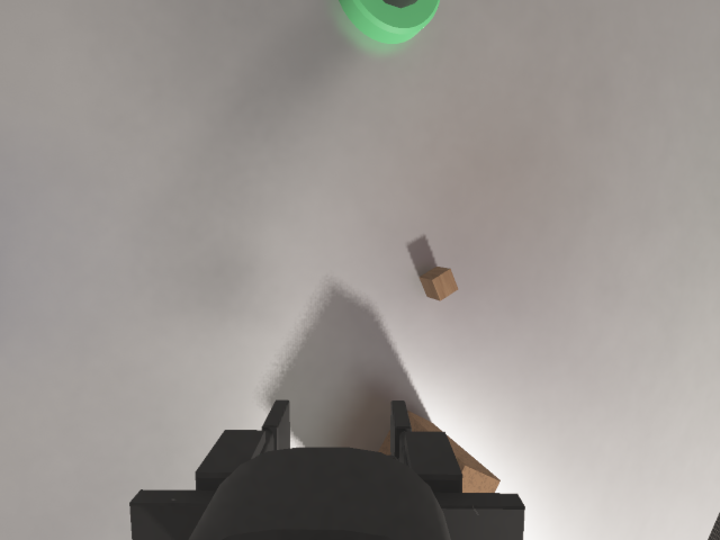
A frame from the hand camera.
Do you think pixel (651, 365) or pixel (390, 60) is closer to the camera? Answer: When pixel (651, 365) and pixel (390, 60) are compared by distance to the camera, the closer is pixel (390, 60).
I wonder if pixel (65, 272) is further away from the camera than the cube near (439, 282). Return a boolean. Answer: false
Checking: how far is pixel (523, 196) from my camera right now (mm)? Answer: Pixel (523, 196) has a depth from the camera of 386 millimetres.
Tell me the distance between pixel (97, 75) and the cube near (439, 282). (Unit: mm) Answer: The actual distance between pixel (97, 75) and the cube near (439, 282) is close to 291 millimetres.
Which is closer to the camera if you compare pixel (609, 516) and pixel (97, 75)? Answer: Of pixel (609, 516) and pixel (97, 75), nearest the camera position is pixel (97, 75).
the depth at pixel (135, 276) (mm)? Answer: The picture puts pixel (135, 276) at a depth of 255 millimetres.
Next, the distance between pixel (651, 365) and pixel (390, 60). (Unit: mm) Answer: The distance from pixel (651, 365) to pixel (390, 60) is 526 millimetres.
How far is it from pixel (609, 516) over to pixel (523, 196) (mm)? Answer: The actual distance between pixel (609, 516) and pixel (523, 196) is close to 466 millimetres.
